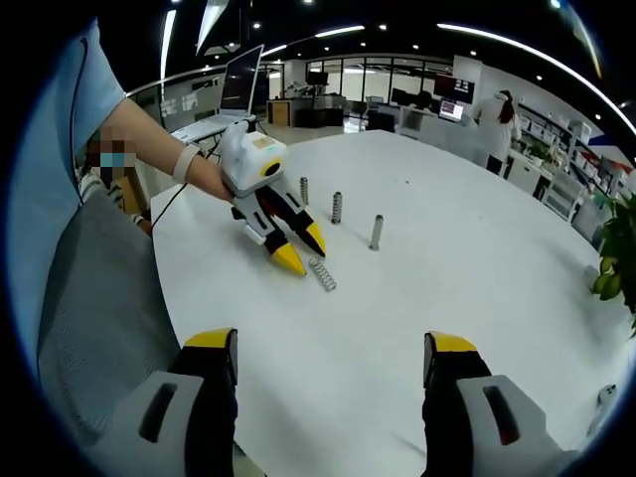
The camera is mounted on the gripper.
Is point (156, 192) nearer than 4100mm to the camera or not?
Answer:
Yes.
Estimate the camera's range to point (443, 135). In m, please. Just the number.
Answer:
0.934
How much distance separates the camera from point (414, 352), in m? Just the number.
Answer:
0.196
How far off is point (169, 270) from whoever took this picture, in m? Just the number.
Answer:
0.271
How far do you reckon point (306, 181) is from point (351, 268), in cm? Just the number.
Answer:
18.9
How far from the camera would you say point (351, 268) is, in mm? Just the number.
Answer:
291
